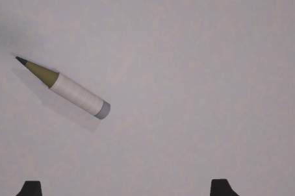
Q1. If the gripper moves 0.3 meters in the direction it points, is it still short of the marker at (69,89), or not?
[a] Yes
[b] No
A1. [b]

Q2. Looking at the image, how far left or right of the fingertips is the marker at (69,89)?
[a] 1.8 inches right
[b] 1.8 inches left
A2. [b]

